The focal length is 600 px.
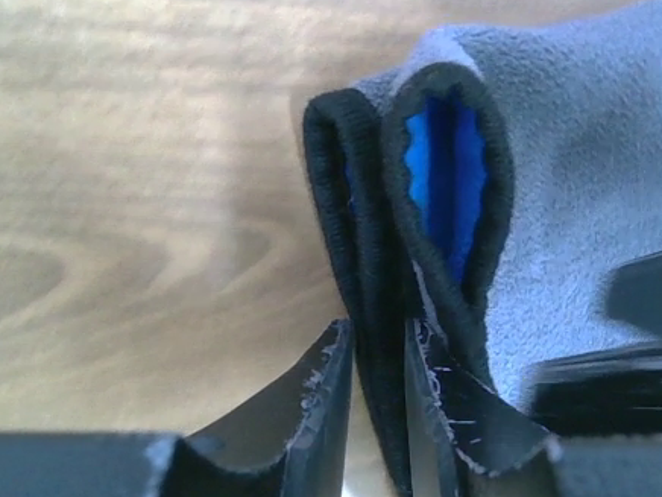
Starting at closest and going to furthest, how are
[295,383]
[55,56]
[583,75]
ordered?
1. [295,383]
2. [55,56]
3. [583,75]

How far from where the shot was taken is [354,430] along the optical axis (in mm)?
157

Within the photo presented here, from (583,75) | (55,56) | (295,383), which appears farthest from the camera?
(583,75)

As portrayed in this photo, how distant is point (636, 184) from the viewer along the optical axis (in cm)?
17.2

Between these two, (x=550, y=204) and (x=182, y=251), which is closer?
(x=182, y=251)

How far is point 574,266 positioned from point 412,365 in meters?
0.077

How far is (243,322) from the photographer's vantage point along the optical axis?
0.145 meters

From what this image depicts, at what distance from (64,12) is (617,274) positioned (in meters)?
0.153

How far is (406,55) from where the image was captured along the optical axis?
154mm

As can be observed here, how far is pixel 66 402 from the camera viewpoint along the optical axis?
0.132 meters

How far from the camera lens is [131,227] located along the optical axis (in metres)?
0.134

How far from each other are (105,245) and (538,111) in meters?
0.113

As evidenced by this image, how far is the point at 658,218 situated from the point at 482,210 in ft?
0.261

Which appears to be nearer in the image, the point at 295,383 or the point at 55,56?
the point at 295,383

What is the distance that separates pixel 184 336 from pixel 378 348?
0.149 ft

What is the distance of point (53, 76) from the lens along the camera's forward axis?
127 millimetres

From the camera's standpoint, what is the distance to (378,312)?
0.454 ft

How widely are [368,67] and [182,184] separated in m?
0.055

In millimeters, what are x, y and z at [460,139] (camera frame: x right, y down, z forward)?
(31, -26, 140)

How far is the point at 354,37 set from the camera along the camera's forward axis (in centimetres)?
14.9

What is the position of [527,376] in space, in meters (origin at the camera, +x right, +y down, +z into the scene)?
(0.056, 0.036, 0.164)

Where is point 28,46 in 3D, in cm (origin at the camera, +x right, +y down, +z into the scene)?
(-6.1, -4.1, 12.5)
